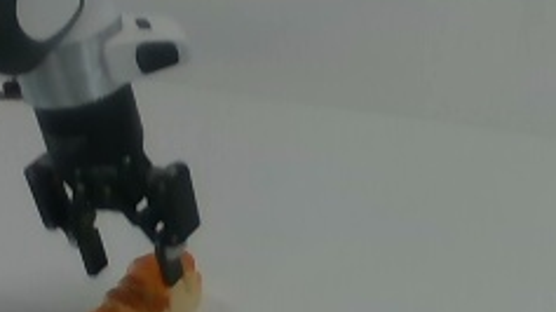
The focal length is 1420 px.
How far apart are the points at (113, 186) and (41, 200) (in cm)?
8.4
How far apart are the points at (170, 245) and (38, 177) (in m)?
0.120
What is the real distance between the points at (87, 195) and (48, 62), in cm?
13.6
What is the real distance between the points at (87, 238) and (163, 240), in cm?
8.4
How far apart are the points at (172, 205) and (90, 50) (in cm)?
13.5
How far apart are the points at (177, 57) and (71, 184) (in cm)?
14.2
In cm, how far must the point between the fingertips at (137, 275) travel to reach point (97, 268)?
3.6
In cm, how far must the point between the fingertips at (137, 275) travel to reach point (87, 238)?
5.0
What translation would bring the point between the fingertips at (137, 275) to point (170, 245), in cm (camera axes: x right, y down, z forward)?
3.2, -2.7, -4.7
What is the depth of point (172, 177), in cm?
106.8
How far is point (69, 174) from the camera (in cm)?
110.8
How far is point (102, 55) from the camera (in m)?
1.025
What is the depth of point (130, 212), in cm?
109.0
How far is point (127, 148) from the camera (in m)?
1.068
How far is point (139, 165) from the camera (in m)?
1.083
